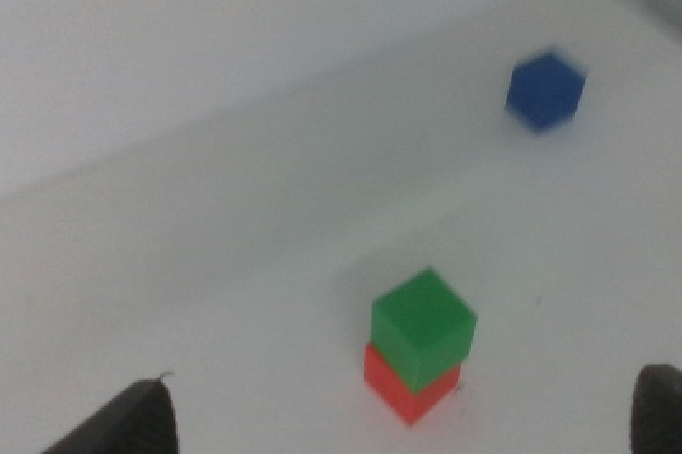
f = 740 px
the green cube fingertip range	354mm.
